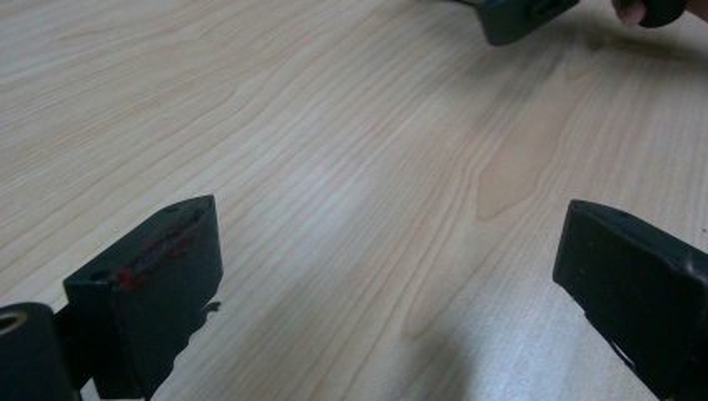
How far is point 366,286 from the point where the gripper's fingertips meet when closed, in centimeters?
2.5

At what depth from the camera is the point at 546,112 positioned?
192 mm

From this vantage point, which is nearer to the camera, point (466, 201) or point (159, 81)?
point (466, 201)

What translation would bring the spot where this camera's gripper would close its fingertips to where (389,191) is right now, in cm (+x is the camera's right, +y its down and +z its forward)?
(0.5, -1.1, 3.7)

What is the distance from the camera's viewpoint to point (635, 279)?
68mm

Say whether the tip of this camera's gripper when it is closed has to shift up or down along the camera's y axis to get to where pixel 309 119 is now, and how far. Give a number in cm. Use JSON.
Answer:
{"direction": "up", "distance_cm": 4.6}

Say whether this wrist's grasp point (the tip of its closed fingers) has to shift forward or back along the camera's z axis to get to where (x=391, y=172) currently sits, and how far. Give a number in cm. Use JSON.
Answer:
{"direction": "forward", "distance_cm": 4.3}

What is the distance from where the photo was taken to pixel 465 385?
0.11 meters

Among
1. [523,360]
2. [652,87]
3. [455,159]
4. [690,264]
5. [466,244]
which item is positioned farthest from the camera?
[652,87]

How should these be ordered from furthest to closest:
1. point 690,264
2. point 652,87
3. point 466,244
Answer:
1. point 652,87
2. point 466,244
3. point 690,264

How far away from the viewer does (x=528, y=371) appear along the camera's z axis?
11.3 cm

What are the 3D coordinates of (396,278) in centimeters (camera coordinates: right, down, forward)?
(1.5, 2.7, 12.8)

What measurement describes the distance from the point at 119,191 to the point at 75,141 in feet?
0.12

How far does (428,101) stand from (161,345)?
0.534ft

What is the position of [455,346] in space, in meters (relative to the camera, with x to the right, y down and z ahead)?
(0.032, 0.047, 0.115)

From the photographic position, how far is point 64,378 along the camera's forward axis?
50 millimetres

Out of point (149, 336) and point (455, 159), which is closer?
point (149, 336)

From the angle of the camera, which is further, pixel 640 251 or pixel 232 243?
pixel 232 243

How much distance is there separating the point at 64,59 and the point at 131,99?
1.94 inches

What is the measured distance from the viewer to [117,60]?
184 mm

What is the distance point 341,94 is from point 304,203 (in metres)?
0.07

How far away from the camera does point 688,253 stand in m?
0.06

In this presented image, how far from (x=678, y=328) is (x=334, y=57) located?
0.611ft

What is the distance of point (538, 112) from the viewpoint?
0.19 m

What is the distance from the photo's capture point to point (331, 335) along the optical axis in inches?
4.50

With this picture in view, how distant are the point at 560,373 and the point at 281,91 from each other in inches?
6.46

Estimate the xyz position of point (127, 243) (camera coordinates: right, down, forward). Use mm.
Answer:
(-41, 8, 65)
